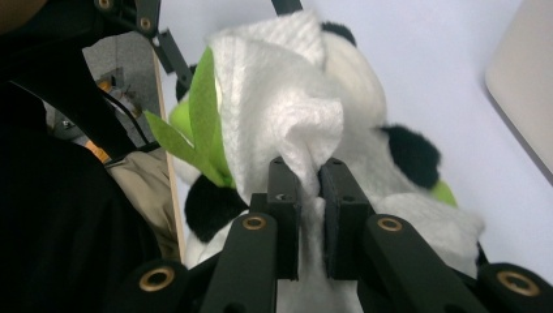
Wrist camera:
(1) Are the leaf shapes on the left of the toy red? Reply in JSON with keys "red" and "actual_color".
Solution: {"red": false, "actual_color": "green"}
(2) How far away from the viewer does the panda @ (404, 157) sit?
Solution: The panda @ (404, 157) sits about 9.0 inches away.
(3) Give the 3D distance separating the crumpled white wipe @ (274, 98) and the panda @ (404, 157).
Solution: Approximately 6.2 inches.
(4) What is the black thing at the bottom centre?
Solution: The gripper's jaws
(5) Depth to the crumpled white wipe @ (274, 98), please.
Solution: 4.4 inches.
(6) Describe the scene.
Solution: A black gripper pinches a white, textured wipe or tissue over a black-and-white plush toy with green leaf-shaped parts. The toy lies on a pale tabletop. At the left, past the table's edge, are dark and beige fabric and a cluttered floor area.
